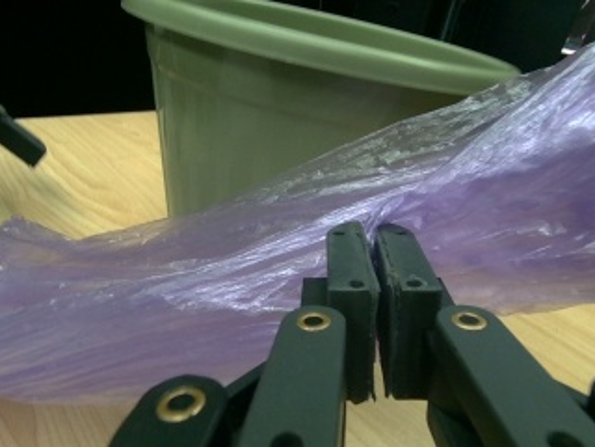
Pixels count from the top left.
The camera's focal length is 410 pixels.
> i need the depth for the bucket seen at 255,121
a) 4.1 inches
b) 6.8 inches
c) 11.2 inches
b)
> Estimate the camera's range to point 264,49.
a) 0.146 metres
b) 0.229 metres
a)
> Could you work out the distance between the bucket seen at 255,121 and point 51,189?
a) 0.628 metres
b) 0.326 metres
b)
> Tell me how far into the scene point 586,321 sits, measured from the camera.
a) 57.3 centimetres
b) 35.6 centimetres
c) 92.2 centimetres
b)
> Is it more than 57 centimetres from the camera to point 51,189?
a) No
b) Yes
a)
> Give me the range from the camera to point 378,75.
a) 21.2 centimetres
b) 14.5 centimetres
b)
